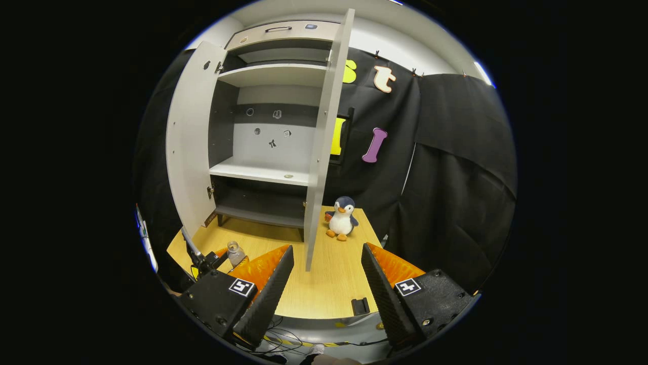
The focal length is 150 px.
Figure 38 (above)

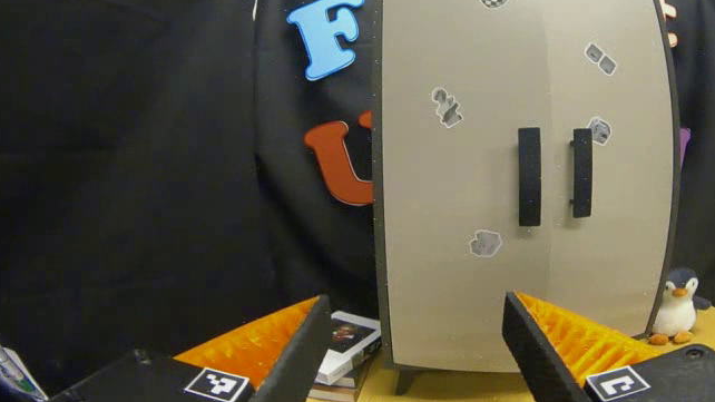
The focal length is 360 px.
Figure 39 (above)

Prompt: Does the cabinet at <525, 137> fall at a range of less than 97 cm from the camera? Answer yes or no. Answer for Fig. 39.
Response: yes

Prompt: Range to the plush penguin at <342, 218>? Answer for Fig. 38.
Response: Approximately 71.3 cm.

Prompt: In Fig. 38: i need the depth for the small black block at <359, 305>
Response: Maybe 36.7 cm.

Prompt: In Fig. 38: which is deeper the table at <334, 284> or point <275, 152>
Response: Point <275, 152> is the farther one.

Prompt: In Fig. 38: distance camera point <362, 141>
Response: Roughly 98.6 cm from the viewpoint.

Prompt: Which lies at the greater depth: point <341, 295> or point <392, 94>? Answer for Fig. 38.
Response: Looks like point <392, 94>.

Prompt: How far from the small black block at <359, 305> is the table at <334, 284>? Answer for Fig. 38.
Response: About 16.5 cm, straight-line.

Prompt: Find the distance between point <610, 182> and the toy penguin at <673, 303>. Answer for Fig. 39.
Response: That's roughly 47.5 cm.

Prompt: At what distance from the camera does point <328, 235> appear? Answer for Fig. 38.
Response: I'd estimate 76.9 cm.

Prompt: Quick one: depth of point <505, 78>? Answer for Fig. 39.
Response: The depth is 41.6 cm.

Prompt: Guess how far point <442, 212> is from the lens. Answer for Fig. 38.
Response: I'd estimate 76.7 cm.

